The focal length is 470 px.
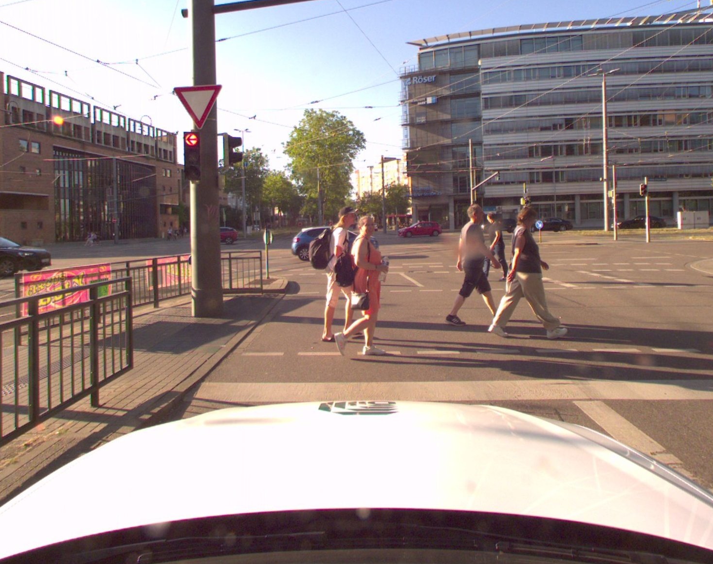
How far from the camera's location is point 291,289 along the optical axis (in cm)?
1154

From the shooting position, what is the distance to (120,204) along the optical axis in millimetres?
61072

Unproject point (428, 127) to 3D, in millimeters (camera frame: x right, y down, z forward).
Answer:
(9693, -20789, 62179)

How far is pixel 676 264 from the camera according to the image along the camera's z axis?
51.9 ft

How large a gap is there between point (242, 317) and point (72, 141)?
227ft

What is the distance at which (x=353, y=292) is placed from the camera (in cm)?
541

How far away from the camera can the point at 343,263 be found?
553 centimetres

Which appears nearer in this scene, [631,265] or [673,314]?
[673,314]

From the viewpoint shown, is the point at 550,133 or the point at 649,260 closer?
the point at 649,260

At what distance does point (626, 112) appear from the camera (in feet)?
185

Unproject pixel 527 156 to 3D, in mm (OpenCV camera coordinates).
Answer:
(21584, -15727, 58432)

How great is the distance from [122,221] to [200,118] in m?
70.0

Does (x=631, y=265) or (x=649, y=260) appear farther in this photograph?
(x=649, y=260)

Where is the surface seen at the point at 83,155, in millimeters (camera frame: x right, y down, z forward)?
(-39941, -18242, 66771)

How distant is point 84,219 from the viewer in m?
63.4

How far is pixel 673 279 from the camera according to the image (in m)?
12.0

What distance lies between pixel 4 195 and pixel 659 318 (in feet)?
222

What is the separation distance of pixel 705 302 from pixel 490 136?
54497 millimetres

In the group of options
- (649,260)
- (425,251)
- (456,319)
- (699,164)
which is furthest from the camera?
(699,164)

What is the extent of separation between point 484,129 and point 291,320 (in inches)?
2279

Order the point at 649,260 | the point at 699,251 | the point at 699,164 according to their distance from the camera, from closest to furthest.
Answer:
the point at 649,260, the point at 699,251, the point at 699,164

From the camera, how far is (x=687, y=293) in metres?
9.76

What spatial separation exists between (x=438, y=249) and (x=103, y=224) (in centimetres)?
5790
